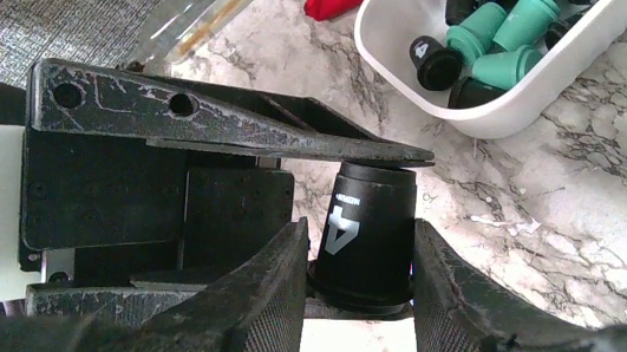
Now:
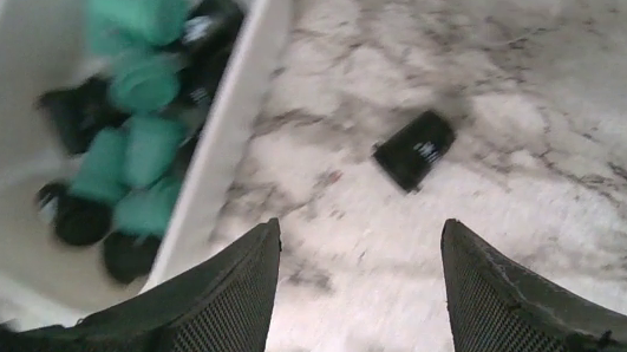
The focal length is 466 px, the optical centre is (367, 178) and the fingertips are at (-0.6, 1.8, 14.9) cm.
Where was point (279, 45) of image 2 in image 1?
out of view
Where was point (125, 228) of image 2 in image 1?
[478, 76]
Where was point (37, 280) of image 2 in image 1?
[412, 87]
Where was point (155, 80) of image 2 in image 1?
out of view
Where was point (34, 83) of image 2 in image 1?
out of view
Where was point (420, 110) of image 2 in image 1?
out of view
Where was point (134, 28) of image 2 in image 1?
out of view
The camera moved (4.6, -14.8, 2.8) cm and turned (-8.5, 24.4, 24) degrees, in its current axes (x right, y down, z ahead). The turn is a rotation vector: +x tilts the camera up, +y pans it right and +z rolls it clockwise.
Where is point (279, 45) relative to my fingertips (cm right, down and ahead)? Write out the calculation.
In image 1: out of view, so can't triangulate
Depth by eye: about 28.1 cm
Right of the camera = (x - centre x) * depth / focal length = (279 - 367) * 28.1 / 466 = -5.3 cm
Down from the camera = (y - centre y) * depth / focal length = (45 - 178) * 28.1 / 466 = -8.0 cm
Offset = (right, down, depth) - fingertips = (-5.3, -8.0, 28.1) - (-0.6, 1.8, 14.9) = (-4.7, -9.8, 13.2) cm
Would closing now pinch that exact spot? no
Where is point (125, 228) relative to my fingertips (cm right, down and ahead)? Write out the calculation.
In image 1: (478, 76)
Lens distortion: small
Without the rotation = (478, 76) rotated by (8.5, -24.4, -24) degrees = (212, 4)
Shift in y = 4 - 228 = -224 px
Pixels from centre = 4 - 178 = -174 px
Depth = (focal length * move down - pixels from centre * move ahead) / shift = (466 * (-14.8) - (-174) * 2.8) / (-224) = (-6896.8 - (-487.2)) / (-224) = -6409.6 / (-224) = 28.6 cm
Right of the camera: about -15.0 cm
Down from the camera: about 3.1 cm
Offset = (right, down, depth) - fingertips = (-15.0, 3.1, 28.6) - (-0.6, 1.8, 14.9) = (-14.4, 1.3, 13.7) cm
Would closing now pinch that exact spot? no
